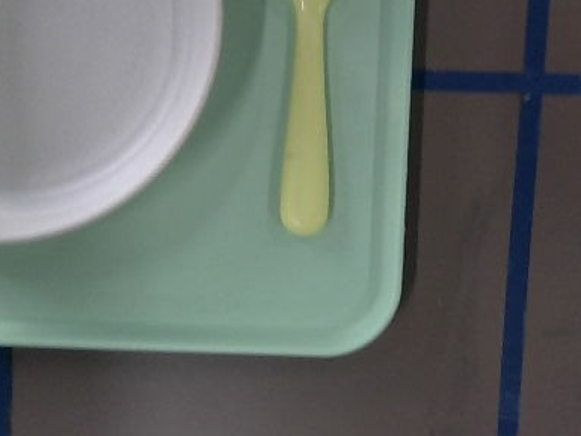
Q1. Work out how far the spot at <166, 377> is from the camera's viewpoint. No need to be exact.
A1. about 0.34 m

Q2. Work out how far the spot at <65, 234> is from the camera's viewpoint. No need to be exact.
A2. about 0.34 m

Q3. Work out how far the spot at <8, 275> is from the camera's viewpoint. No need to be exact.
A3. about 0.34 m

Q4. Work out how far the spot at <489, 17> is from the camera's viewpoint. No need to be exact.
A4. about 0.32 m

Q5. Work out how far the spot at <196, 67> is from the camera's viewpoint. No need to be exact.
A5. about 0.32 m

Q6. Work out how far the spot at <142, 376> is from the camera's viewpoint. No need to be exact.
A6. about 0.34 m

